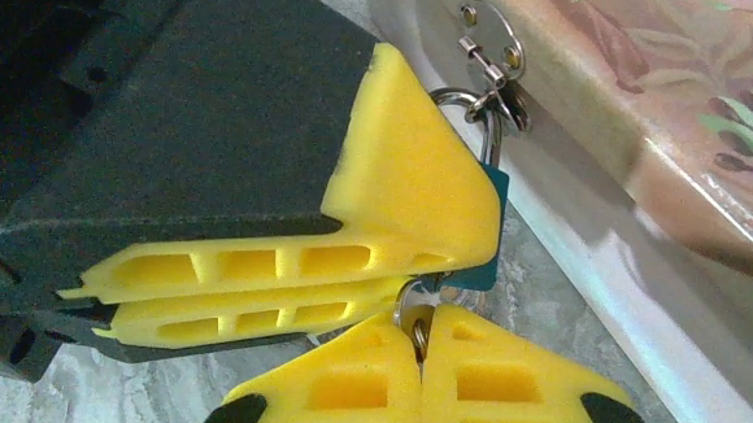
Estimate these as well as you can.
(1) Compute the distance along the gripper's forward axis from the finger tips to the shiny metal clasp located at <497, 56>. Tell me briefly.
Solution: Roughly 34mm.
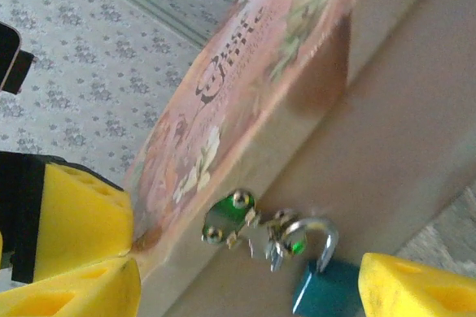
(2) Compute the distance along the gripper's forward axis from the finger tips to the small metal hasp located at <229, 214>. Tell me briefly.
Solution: Roughly 13mm.
